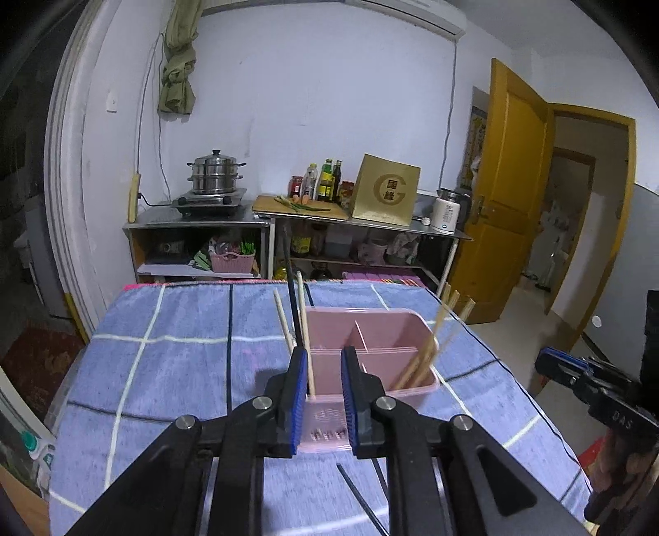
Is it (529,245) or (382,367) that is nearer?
(382,367)

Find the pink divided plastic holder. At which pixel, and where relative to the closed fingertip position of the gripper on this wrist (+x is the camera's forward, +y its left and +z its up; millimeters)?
(371,330), offset (161, -52, -14)

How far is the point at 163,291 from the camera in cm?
45.7

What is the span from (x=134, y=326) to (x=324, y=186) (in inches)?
51.43

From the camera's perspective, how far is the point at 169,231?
3.644 feet

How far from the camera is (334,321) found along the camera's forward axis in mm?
280

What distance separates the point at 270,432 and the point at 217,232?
4.078 ft

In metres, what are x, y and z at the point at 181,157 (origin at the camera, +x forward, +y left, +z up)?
(1.205, 0.885, 0.796)

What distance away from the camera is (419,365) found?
25.7 centimetres

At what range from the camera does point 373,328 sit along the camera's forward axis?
29.1cm

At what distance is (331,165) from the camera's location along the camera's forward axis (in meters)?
1.378

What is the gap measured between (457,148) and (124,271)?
2.189 meters

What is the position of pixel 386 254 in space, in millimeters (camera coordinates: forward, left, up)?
(1608, -385, 220)

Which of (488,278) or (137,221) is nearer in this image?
(137,221)

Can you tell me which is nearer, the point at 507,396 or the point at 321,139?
the point at 507,396

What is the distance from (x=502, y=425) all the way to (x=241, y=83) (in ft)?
5.870

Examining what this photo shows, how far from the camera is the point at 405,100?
1.238 m

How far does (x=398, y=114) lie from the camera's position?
1.288 m
